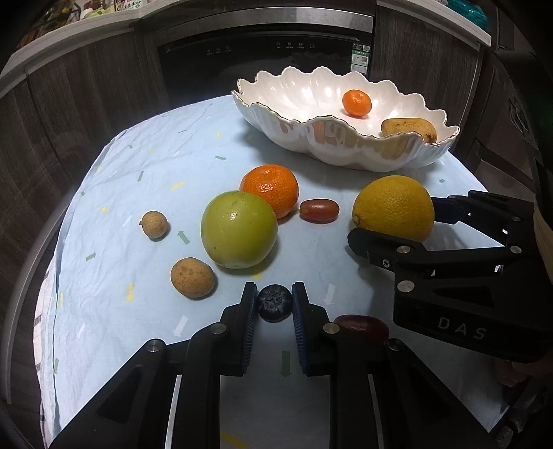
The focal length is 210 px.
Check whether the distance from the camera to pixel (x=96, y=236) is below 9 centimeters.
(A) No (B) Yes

A

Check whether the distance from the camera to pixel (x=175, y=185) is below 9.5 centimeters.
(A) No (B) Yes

A

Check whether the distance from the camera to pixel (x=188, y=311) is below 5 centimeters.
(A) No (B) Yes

A

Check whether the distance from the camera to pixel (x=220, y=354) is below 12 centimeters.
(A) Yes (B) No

A

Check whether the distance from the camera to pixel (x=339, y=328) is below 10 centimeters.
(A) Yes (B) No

A

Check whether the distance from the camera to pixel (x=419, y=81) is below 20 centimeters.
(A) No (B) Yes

A

